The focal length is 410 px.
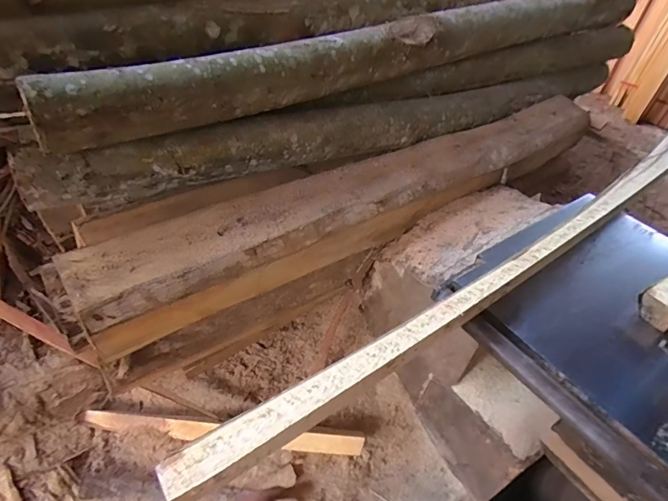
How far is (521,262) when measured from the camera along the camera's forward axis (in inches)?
36.19

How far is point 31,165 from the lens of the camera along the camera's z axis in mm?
857

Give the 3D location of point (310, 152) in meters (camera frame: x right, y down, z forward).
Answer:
(-0.067, -0.280, 1.160)

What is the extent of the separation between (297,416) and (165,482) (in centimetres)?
20.3

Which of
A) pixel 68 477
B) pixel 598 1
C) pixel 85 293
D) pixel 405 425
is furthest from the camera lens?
pixel 598 1

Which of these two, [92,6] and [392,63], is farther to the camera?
[392,63]

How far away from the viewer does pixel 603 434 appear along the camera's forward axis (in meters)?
0.718

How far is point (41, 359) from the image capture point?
1.193 m

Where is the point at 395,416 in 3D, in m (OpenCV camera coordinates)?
(0.208, 0.564, 1.382)

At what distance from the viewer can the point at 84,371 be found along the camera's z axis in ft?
3.971

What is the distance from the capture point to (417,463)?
4.411 ft

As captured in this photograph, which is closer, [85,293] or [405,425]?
[85,293]

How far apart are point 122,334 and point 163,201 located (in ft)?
1.169

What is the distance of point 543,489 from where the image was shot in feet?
4.486

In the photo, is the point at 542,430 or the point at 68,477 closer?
the point at 542,430

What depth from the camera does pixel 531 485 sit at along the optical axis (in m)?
1.390

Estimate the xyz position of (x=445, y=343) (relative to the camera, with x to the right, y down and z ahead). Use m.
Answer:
(0.313, 0.261, 1.141)

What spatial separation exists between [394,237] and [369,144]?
30.5 cm

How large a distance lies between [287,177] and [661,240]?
3.411 feet

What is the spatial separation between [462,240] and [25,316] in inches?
52.63

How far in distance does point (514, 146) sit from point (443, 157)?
340 millimetres

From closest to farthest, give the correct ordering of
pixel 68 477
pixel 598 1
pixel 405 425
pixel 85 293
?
pixel 85 293 < pixel 68 477 < pixel 405 425 < pixel 598 1

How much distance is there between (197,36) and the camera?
39.30 inches
